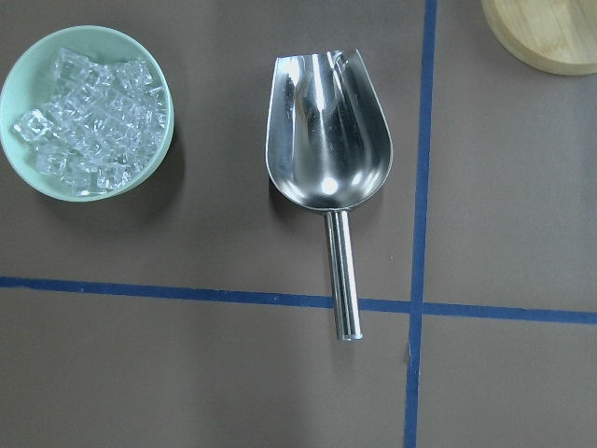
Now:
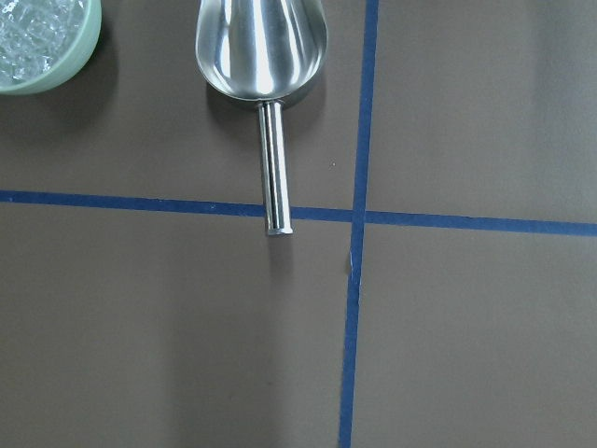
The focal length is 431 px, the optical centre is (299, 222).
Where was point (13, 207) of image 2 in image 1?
[84, 298]
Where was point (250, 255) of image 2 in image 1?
[312, 345]
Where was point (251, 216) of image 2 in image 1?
[312, 306]
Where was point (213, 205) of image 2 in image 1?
[276, 297]
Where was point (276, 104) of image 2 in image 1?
[344, 212]
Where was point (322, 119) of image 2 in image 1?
[380, 214]
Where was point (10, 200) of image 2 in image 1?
[81, 291]
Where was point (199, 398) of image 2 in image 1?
out of view
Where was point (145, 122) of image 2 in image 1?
[210, 217]
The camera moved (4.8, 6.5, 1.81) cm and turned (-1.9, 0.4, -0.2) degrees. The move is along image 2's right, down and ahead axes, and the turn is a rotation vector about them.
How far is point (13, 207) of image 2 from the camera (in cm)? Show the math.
Same point in image 1: (84, 298)
Lens distortion: small
Without the rotation = (84, 298) rotated by (1.9, -0.4, 0.2) degrees = (81, 283)
Disparity in y = 283 − 207 = 76 px
Pixels from centre = 283 − 222 = 61 px
Depth = (focal length × move down − pixels from centre × move ahead) ÷ disparity = (431 × 6.5 − 61 × 1.81) ÷ 76 = (2801.5 − 110.41) ÷ 76 = 2691.09 ÷ 76 = 35.4 cm
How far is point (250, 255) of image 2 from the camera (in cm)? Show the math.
Same point in image 1: (312, 345)
Lens distortion: small
Without the rotation = (312, 345) rotated by (1.9, -0.4, 0.2) degrees = (308, 330)
Disparity in y = 330 − 255 = 75 px
Pixels from centre = 330 − 222 = 108 px
Depth = (focal length × move down − pixels from centre × move ahead) ÷ disparity = (431 × 6.5 − 108 × 1.81) ÷ 75 = (2801.5 − 195.48) ÷ 75 = 2606.02 ÷ 75 = 34.7 cm
